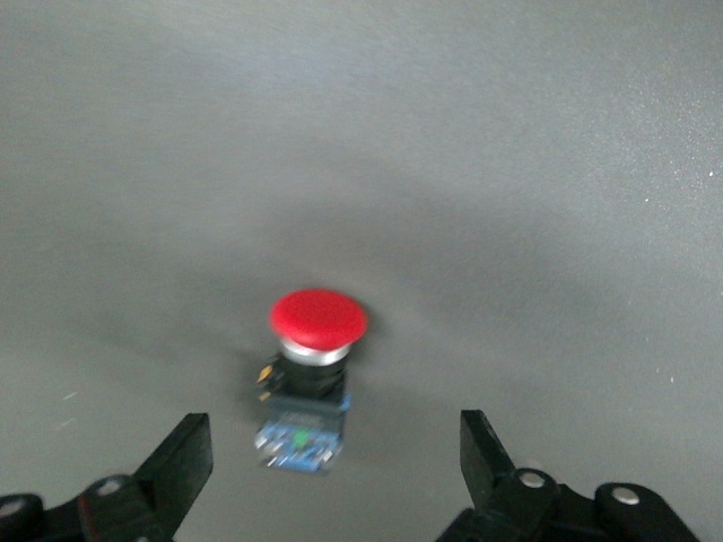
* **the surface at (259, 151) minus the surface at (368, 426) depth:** -4.7 cm.
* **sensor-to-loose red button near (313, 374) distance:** 18.1 cm.
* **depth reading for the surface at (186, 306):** 20.3 cm.
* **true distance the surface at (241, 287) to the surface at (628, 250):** 16.9 cm.
